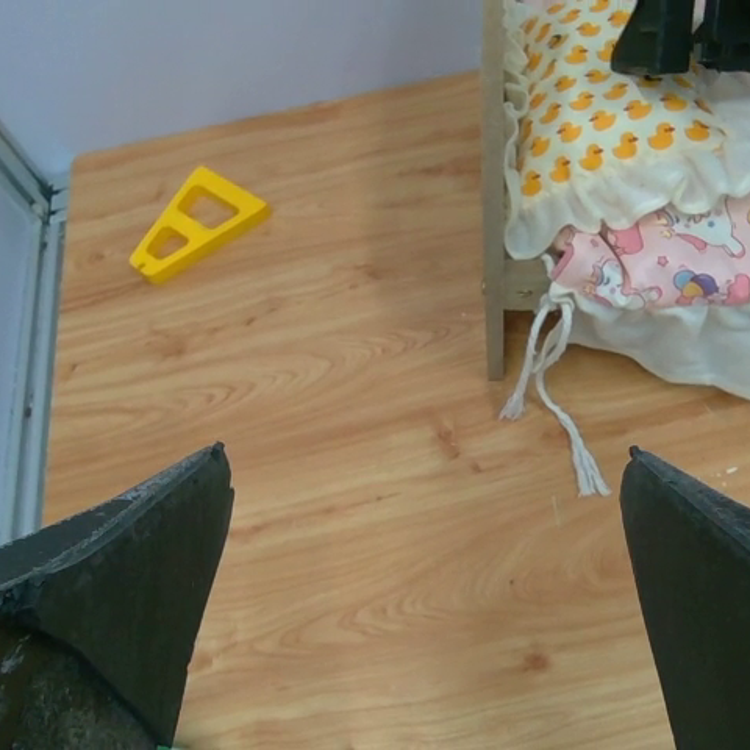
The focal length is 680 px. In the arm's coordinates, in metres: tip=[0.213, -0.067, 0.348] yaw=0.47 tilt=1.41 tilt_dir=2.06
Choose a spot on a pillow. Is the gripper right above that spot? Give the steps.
Pillow: pixel (628, 147)
Where the gripper would land: (485, 664)
Gap right in the picture ≈ 0.104 m
Gap up in the picture ≈ 0.270 m
Picture right, in the arm's axes = (cos(yaw), sin(yaw)) = (cos(0.47), sin(0.47)) = (0.892, 0.453)
Picture up, in the arm's axes = (-sin(yaw), cos(yaw)) = (-0.453, 0.892)
Move = gap right × picture right + gap up × picture up = 0.104 × (0.892, 0.453) + 0.270 × (-0.453, 0.892) = (-0.030, 0.288) m
Target = tip + move = (0.213, -0.067) + (-0.030, 0.288) = (0.183, 0.221) m
Distance to move = √((-0.030)² + 0.288²) = 0.290 m
Lined up (within 0.02 m)? 0.290 ≥ 0.02, so no
